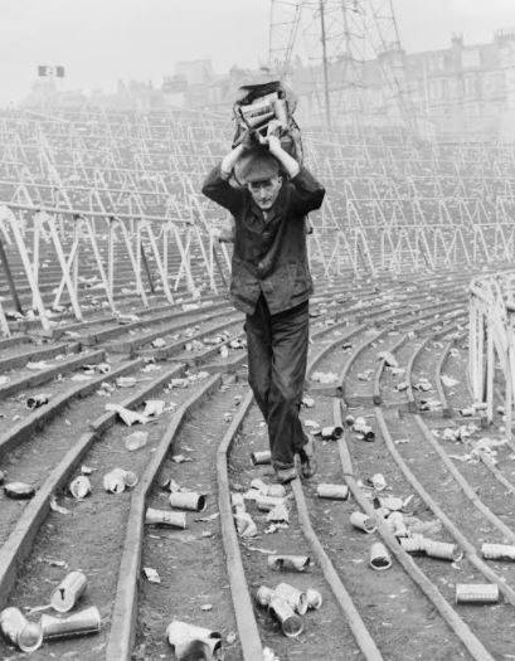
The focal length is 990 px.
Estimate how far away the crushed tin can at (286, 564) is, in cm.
387.6
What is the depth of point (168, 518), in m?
4.285
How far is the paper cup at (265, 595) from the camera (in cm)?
346.7
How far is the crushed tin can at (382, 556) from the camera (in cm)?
401.6
